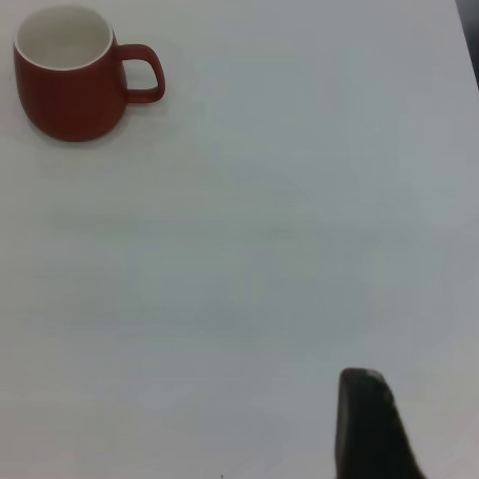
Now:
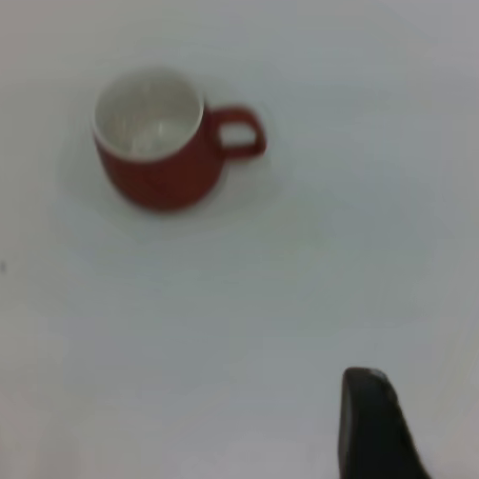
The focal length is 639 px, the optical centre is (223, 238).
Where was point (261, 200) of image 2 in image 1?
[158, 139]
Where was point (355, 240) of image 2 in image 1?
[234, 171]
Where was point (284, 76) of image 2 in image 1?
[181, 51]
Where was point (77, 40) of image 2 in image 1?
[2, 12]
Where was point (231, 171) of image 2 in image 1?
[132, 115]
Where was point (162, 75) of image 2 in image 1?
[78, 19]
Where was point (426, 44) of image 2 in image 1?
[296, 38]
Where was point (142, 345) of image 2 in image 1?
[44, 246]
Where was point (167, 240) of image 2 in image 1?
[73, 165]
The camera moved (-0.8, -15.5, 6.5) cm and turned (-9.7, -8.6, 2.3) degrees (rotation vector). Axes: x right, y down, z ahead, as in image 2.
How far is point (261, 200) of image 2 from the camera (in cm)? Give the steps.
Same point in image 1: (158, 139)
Lens distortion: small
With the camera's turn undone = (158, 139) rotated by (9.7, 8.6, -2.3) degrees = (247, 26)
Disparity in y = 26 − 200 = -174 px
Pixels from centre = 26 − 238 = -212 px
Depth = (focal length × move down − pixels from centre × move ahead) ÷ disparity = (639 × (-15.5) − (-212) × 6.5) ÷ (-174) = (-9904.5 − (-1378)) ÷ (-174) = -8526.5 ÷ (-174) = 49.0 cm
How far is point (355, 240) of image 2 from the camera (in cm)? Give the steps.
Same point in image 1: (234, 171)
Lens distortion: small
With the camera's turn undone = (234, 171) rotated by (9.7, 8.6, -2.3) degrees = (328, 54)
Disparity in y = 54 − 240 = -186 px
Pixels from centre = 54 − 238 = -184 px
Depth = (focal length × move down − pixels from centre × move ahead) ÷ disparity = (639 × (-15.5) − (-184) × 6.5) ÷ (-186) = (-9904.5 − (-1196)) ÷ (-186) = -8708.5 ÷ (-186) = 46.8 cm
